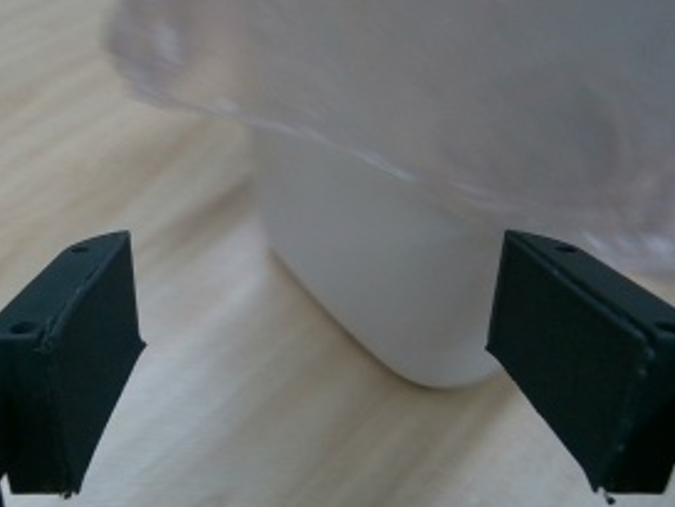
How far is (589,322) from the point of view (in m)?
0.087

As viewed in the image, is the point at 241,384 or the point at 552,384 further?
the point at 241,384

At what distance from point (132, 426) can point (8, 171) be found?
0.147 metres

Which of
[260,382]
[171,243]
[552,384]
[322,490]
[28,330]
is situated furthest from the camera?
[171,243]

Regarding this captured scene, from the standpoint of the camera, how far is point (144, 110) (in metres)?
0.264

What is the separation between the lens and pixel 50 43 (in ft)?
1.008

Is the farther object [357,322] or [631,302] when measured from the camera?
[357,322]

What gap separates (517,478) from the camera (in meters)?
0.158

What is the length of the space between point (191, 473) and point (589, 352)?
4.53 inches

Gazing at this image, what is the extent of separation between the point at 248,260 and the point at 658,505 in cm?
14.6

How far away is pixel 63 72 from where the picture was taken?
286 mm

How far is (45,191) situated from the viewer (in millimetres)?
224

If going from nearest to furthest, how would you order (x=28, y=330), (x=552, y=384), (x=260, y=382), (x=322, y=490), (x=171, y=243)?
(x=28, y=330)
(x=552, y=384)
(x=322, y=490)
(x=260, y=382)
(x=171, y=243)

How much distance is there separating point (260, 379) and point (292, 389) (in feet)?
0.036

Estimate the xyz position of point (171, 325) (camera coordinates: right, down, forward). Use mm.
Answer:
(-59, 25, 184)

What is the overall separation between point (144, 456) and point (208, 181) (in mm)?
120

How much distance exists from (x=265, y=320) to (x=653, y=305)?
12.7 cm

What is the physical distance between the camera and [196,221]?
216 mm

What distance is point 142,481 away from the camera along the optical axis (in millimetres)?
150

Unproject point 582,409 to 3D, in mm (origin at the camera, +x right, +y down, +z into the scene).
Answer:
(38, 24, 88)

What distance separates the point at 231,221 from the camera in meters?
0.216

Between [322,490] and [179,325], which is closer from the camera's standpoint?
[322,490]

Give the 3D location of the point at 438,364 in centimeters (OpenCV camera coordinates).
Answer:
(3.1, 3.5, 17.1)
